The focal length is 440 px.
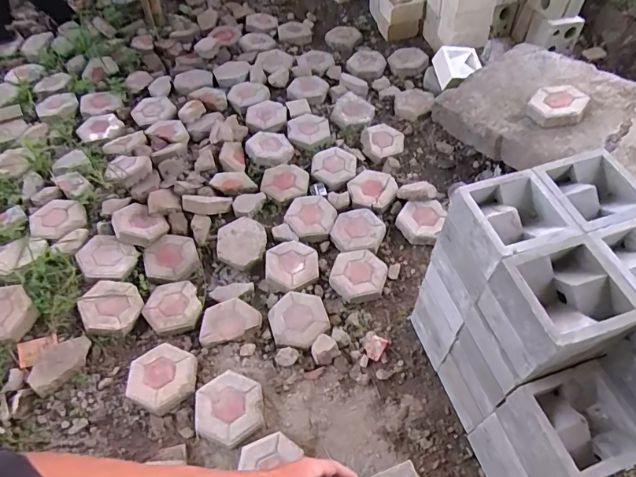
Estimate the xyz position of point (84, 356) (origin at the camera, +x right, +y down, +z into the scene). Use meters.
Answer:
(-0.740, 0.373, 1.401)

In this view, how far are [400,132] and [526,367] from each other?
4.326ft

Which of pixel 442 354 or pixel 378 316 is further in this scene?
pixel 378 316

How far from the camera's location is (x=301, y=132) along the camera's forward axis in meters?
2.01

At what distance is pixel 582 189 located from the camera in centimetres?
99.8

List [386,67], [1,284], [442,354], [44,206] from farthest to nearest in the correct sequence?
[386,67], [44,206], [1,284], [442,354]

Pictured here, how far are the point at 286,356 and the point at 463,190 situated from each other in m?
0.79

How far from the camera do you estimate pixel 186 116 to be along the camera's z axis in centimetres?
204.4

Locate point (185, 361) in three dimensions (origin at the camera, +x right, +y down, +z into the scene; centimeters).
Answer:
(-42.1, 39.1, 140.2)

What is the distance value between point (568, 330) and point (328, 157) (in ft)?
4.28

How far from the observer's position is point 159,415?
1334mm

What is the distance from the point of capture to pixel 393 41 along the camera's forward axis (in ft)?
8.43

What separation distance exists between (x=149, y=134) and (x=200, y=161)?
11.13 inches

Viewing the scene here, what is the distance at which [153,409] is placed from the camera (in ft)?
4.40

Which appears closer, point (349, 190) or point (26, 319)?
point (26, 319)

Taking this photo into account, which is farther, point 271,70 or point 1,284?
point 271,70

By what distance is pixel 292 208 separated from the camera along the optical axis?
1.80m

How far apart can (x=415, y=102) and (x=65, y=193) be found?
1.59 metres

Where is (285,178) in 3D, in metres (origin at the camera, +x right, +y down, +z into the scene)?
(-0.138, -0.254, 1.867)

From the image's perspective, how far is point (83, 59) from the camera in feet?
7.35

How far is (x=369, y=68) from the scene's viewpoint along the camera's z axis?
2.34m

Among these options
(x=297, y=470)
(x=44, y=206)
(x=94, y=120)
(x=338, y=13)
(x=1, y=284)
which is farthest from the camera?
(x=338, y=13)

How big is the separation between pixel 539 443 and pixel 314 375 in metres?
0.70
